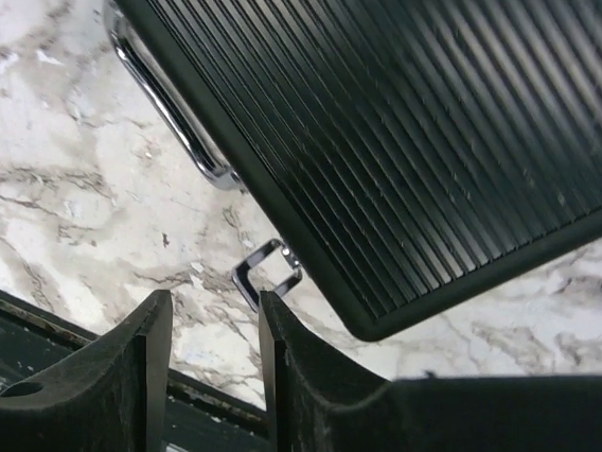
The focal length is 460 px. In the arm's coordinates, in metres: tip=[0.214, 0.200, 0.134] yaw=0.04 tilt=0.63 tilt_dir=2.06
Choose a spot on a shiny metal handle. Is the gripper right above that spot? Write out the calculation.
Shiny metal handle: at (216, 172)
Where the gripper would land: (290, 211)
Error right in the picture: about -0.039 m
Error up in the picture: about 0.023 m
Picture right, in the arm's axes = (cos(yaw), sin(yaw)) = (cos(0.04), sin(0.04)) = (0.999, 0.040)
Picture up, in the arm's axes = (-sin(yaw), cos(yaw)) = (-0.040, 0.999)
Move = error right * picture right + error up * picture up = -0.039 * (0.999, 0.040) + 0.023 * (-0.040, 0.999) = (-0.040, 0.021) m
Target = tip + move = (0.214, 0.200) + (-0.040, 0.021) = (0.174, 0.221) m
Distance to move = sqrt((-0.040)^2 + 0.021^2) = 0.045 m
Lined up (within 0.02 m)? 0.045 >= 0.02, so no
